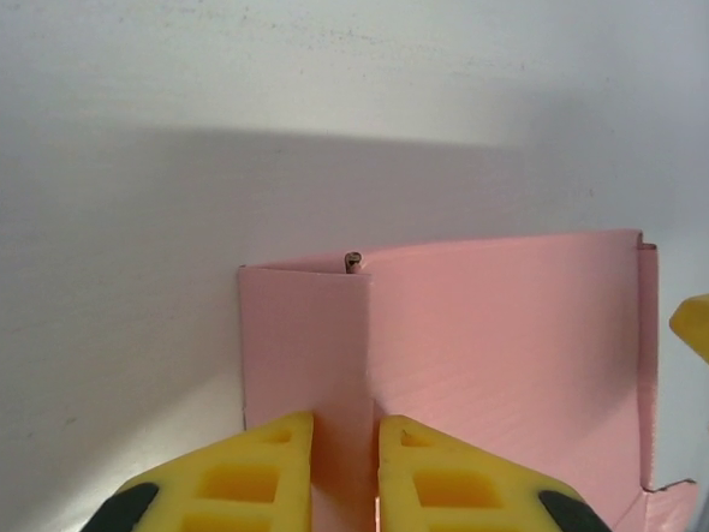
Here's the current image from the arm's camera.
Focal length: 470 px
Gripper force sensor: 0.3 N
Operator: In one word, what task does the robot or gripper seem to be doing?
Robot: Grasping
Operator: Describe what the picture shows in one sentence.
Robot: Two yellow gripper fingers are positioned at the edge of a pink cardboard box on a pale surface, with part of another yellow object at the right edge.
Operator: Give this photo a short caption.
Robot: Yellow gripper at a pink cardboard box
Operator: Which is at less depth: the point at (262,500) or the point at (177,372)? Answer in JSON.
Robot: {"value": "point at (262,500)"}
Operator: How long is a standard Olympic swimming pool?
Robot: A standard Olympic swimming pool is 50 metres long.
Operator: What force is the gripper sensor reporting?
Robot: The gripper force sensor reports 0.3 N.
